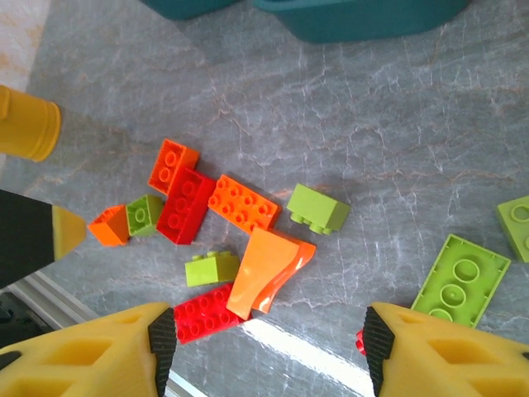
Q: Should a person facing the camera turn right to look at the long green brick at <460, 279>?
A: no
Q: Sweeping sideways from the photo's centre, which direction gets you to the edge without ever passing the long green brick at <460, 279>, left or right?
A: left
